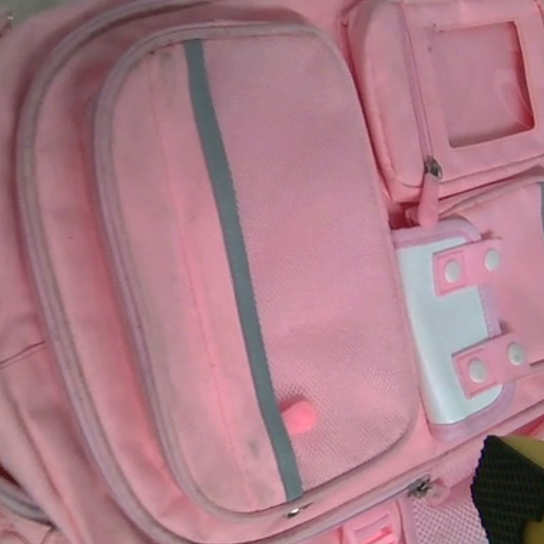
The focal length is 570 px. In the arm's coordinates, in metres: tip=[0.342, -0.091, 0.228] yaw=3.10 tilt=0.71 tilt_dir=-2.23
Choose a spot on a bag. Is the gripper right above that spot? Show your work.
Bag: at (259, 251)
Going straight down, the gripper lands at: (35, 376)
Offset right in the picture ≈ 0.095 m
Offset up in the picture ≈ 0.054 m
Picture right, in the arm's axes = (cos(yaw), sin(yaw)) = (cos(3.10), sin(3.10)) = (-0.999, 0.042)
Picture up, in the arm's axes = (-sin(yaw), cos(yaw)) = (-0.042, -0.999)
Move = offset right · picture right + offset up · picture up = 0.095 · (-0.999, 0.042) + 0.054 · (-0.042, -0.999) = (-0.097, -0.050) m
Target = tip + move = (0.342, -0.091) + (-0.097, -0.050) = (0.245, -0.141) m
Distance to move = √((-0.097)² + (-0.050)²) = 0.109 m
Lined up (within 0.02 m)? 0.109 ≥ 0.02, so no
